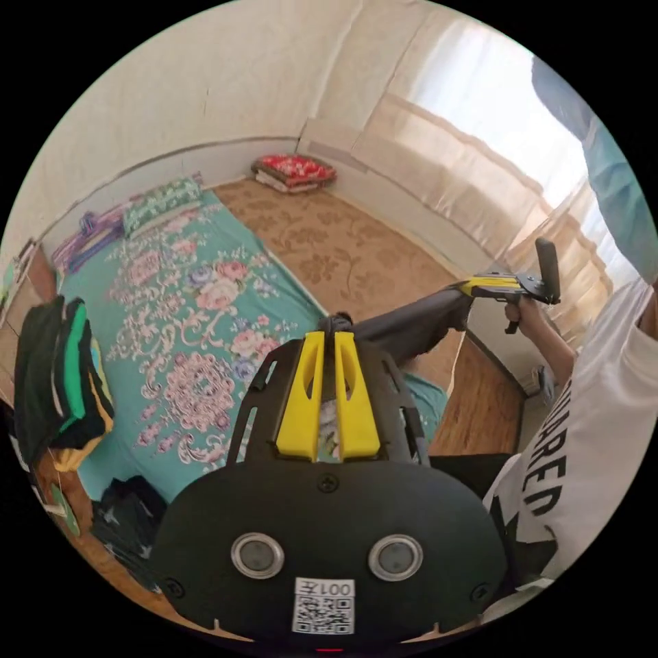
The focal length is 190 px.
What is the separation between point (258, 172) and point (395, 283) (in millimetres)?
1258

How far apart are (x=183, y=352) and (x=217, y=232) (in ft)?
1.854

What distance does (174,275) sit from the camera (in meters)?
0.506

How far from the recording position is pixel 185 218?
682 mm

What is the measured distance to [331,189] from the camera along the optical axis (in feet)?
3.932

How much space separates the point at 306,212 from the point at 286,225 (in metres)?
0.203

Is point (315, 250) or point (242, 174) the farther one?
point (242, 174)

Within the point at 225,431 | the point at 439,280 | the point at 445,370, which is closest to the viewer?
the point at 225,431

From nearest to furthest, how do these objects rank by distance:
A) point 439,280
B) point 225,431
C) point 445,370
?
point 225,431 < point 445,370 < point 439,280

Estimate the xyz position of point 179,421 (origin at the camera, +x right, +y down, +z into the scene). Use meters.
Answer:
(-0.341, 0.192, 0.323)

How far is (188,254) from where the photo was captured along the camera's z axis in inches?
22.33

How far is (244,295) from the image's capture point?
20.69 inches

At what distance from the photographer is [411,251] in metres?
0.958

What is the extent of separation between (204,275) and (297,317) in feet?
1.161

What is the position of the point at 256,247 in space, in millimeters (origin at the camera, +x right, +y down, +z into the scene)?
(-289, -331, 651)

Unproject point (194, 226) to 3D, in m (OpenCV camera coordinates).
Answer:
(-0.634, -0.499, 0.663)

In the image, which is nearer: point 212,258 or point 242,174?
point 212,258

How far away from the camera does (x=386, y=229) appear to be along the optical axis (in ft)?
3.362

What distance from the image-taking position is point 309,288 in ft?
1.999

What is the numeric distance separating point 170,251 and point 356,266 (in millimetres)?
767

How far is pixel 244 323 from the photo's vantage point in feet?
1.571

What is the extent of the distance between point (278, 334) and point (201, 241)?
0.559 m
